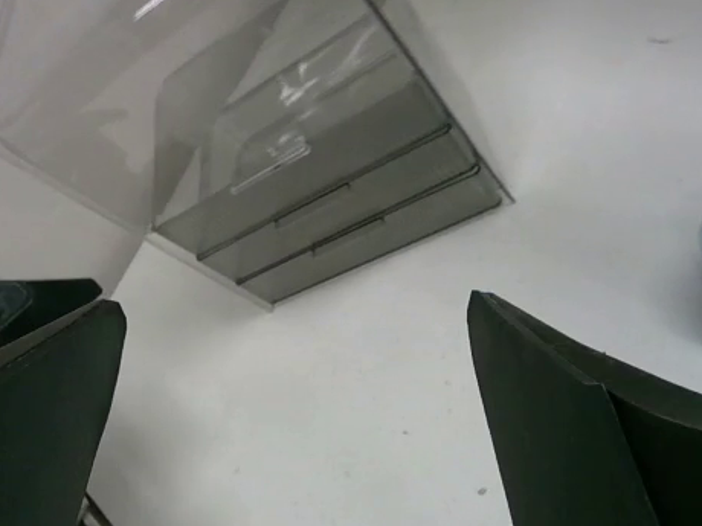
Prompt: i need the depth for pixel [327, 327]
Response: 53.8 cm

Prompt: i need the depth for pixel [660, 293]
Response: 40.0 cm

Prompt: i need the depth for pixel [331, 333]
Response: 53.1 cm

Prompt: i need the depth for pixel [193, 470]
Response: 54.9 cm

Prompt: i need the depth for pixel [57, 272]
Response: 72.5 cm

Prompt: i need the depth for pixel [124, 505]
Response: 57.6 cm

